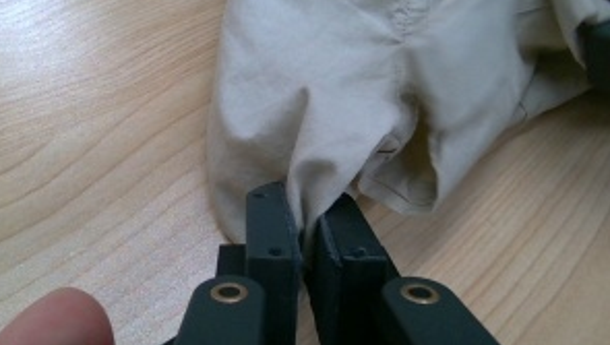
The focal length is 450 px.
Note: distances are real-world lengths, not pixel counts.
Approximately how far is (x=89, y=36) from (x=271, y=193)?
0.097 meters

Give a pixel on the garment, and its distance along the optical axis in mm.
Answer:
(356, 63), 102 mm

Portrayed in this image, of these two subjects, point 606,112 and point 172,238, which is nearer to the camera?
point 172,238

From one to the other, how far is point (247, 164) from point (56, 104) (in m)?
0.068

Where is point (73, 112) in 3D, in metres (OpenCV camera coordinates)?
(-0.068, -0.018, 0.126)

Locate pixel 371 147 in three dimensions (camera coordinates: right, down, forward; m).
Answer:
(0.013, -0.005, 0.091)

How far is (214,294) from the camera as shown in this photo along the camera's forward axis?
68 mm

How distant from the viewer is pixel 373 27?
0.348 feet

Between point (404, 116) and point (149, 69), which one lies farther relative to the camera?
point (149, 69)

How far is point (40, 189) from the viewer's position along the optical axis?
0.110 meters

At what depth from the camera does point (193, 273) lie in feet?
0.350

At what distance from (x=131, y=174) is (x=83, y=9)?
0.241ft

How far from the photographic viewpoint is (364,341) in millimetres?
76

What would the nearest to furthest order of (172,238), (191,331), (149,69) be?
(191,331) < (172,238) < (149,69)

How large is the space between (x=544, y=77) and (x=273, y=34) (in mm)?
103

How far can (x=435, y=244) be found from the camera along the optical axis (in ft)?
0.421

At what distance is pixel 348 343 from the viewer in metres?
0.075

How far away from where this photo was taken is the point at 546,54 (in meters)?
0.156
